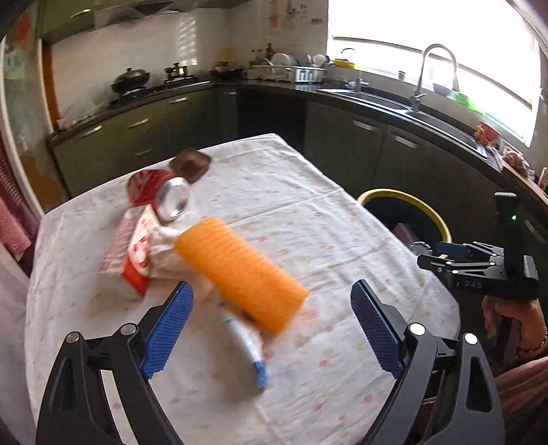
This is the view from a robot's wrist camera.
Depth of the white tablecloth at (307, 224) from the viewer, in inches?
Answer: 12.3
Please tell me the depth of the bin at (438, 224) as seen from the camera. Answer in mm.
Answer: 397
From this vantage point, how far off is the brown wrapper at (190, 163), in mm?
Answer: 391
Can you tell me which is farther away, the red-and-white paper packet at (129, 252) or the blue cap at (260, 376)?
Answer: red-and-white paper packet
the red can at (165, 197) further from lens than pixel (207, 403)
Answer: Yep.
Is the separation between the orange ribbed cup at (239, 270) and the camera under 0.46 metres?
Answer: Yep.
